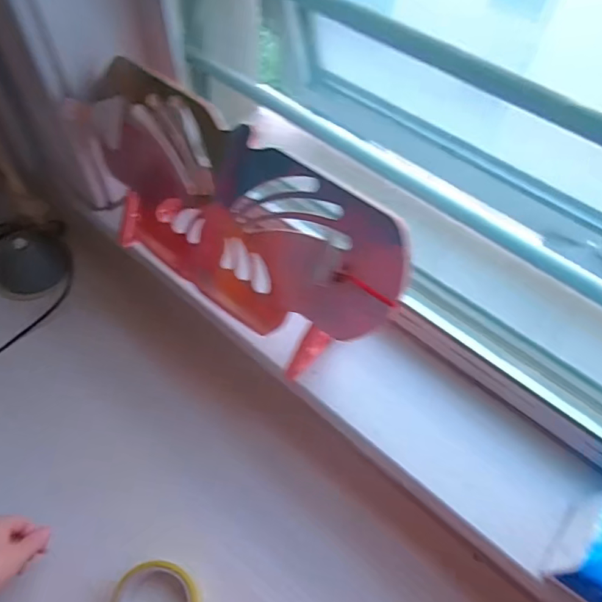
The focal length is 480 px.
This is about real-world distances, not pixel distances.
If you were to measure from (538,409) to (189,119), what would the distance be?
49.2cm

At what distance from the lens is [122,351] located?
0.71 m

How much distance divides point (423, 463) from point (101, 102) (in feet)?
1.85

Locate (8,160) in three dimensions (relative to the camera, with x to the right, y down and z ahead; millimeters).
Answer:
(-469, -222, 765)

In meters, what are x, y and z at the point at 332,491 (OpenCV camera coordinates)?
(0.041, 0.252, 0.611)

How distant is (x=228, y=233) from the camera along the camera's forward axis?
554 millimetres

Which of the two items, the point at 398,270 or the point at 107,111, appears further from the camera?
the point at 107,111

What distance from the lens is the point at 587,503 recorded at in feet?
1.65

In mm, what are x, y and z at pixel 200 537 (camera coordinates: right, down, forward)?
(-129, 307, 579)

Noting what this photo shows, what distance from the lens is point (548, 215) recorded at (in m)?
0.72

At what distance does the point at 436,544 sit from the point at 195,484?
1.048 feet

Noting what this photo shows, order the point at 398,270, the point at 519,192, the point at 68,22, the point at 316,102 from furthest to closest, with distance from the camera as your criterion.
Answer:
the point at 316,102 > the point at 519,192 > the point at 68,22 > the point at 398,270

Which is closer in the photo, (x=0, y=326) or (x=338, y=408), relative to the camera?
(x=338, y=408)

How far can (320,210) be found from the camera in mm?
472

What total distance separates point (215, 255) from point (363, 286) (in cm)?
19.7

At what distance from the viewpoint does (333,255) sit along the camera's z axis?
46.9 centimetres

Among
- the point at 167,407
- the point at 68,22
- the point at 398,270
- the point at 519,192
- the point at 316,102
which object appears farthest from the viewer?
the point at 316,102

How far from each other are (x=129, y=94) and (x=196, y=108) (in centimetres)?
11.1

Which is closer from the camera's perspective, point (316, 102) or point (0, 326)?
point (0, 326)

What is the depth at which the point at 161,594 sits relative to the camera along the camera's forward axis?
538 mm

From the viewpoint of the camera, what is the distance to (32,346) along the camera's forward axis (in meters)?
0.71

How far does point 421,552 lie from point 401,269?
37.5 centimetres

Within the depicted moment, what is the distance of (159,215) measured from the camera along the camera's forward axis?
61.2cm
